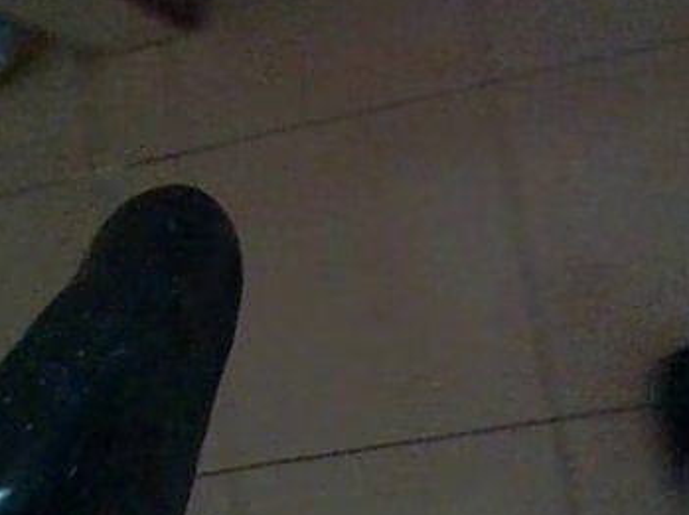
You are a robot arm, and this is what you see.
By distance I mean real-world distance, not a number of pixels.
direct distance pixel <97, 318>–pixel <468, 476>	64.5 centimeters.
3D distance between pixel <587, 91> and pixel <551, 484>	32.4 centimeters.
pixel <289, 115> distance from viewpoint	72.2 centimeters.
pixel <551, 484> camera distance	65.6 centimeters.
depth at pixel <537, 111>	64.6 centimeters.
